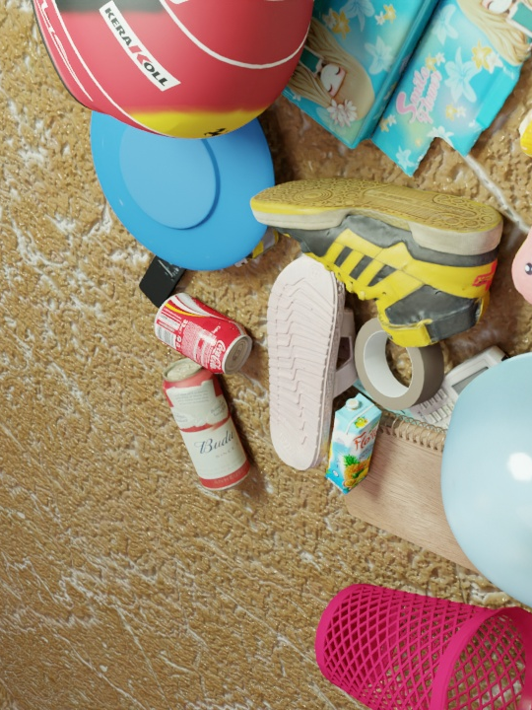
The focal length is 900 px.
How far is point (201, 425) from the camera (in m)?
1.098
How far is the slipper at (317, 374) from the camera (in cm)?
95.0
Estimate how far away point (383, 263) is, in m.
0.774
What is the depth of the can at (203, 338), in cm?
104.4
